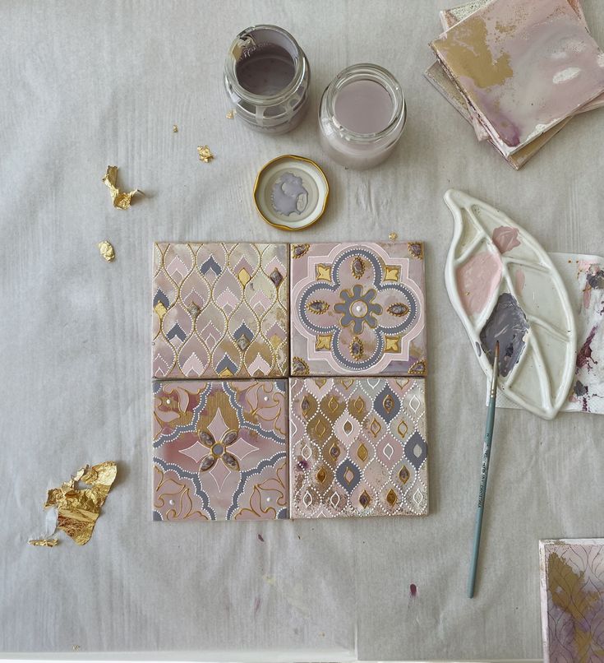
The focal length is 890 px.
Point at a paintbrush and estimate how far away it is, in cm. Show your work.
Pixel: (485, 474)
Endpoints: (470, 597), (497, 343)
Size in pixels = sqrt((497 - 470)^2 + (597 - 343)^2) = 255 px
Real size ≈ 18.1 cm
Distance = focal length * real size / size in pixels = 890 * 18.1 / 255 = 63.2 cm
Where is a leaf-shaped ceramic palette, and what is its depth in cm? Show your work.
Pixel: (510, 304)
Endpoints: (459, 191), (556, 413)
Size in pixels = sqrt((556 - 459)^2 + (413 - 191)^2) = 242 px
Real size ≈ 17.5 cm
Distance = focal length * real size / size in pixels = 890 * 17.5 / 242 = 64.4 cm
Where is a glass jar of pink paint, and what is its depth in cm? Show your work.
Pixel: (267, 79)
Endpoints: (257, 25), (278, 133)
Size in pixels = sqrt((278 - 257)^2 + (133 - 25)^2) = 110 px
Real size ≈ 7.7 cm
Distance = focal length * real size / size in pixels = 890 * 7.7 / 110 = 62.3 cm
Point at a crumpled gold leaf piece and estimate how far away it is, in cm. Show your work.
Pixel: (82, 500)
Endpoints: (64, 531), (108, 461)
Size in pixels = sqrt((108 - 64)^2 + (531 - 461)^2) = 83 px
Real size ≈ 5.9 cm
Distance = focal length * real size / size in pixels = 890 * 5.9 / 83 = 63.3 cm
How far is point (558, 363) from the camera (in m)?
0.643
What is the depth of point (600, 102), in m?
0.648
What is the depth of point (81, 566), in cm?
63.2
